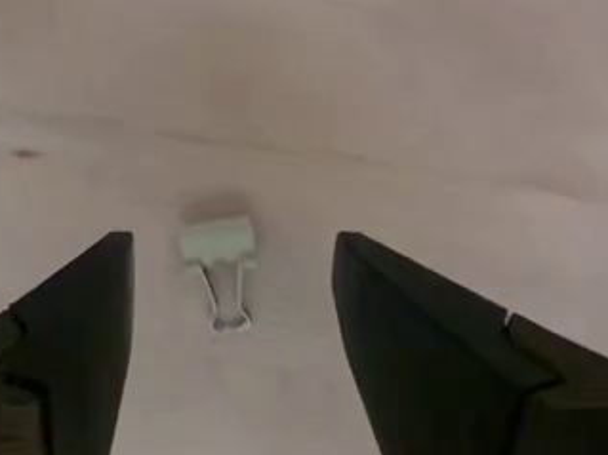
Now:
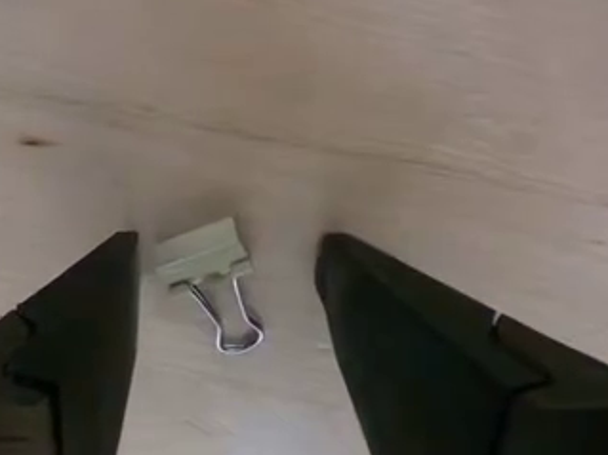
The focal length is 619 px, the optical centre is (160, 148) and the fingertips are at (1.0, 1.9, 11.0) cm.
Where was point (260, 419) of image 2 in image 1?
[254, 389]
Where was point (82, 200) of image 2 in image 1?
[72, 201]
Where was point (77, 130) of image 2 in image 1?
[63, 143]
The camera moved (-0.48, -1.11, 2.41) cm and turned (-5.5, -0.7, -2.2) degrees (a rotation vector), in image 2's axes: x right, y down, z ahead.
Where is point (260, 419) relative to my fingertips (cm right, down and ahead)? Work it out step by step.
Same point in image 1: (254, 389)
Lens distortion: small
Corrected for the turn = (254, 389) rotated by (5.5, 0.7, 2.2) degrees = (251, 327)
Disparity in y = 327 - 419 = -92 px
Pixels from centre = 327 - 148 = 179 px
Depth = (focal length * move down - pixels from centre * move ahead) / disparity = (619 * (-1.11) - 179 * 2.41) / (-92) = (-687.09 - 431.39) / (-92) = -1118.48 / (-92) = 12.2 cm
Right of the camera = (x - centre x) * depth / focal length = (260 - 160) * 12.2 / 619 = 2.0 cm
Down from the camera = (y - centre y) * depth / focal length = (419 - 148) * 12.2 / 619 = 5.3 cm
From the fingertips = (right, down, depth) - fingertips = (2.0, 5.3, 12.2) - (1.0, 1.9, 11.0) = (1.0, 3.4, 1.2) cm
Is that point where the fingertips would close? no
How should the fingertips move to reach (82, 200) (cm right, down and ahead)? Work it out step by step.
Same point in image 1: (72, 201)
Lens distortion: small
Corrected for the turn = (72, 201) rotated by (5.5, 0.7, 2.2) degrees = (79, 138)
Disparity in y = 138 - 200 = -62 px
Pixels from centre = 138 - 148 = -10 px
Depth = (focal length * move down - pixels from centre * move ahead) / disparity = (619 * (-1.11) - (-10) * 2.41) / (-62) = (-687.09 - (-24.1)) / (-62) = -662.99 / (-62) = 10.7 cm
Right of the camera = (x - centre x) * depth / focal length = (82 - 160) * 10.7 / 619 = -1.3 cm
Down from the camera = (y - centre y) * depth / focal length = (200 - 148) * 10.7 / 619 = 0.9 cm
From the fingertips = (right, down, depth) - fingertips = (-1.3, 0.9, 10.7) - (1.0, 1.9, 11.0) = (-2.3, -1.0, -0.3) cm
Is that point where the fingertips would close? maybe
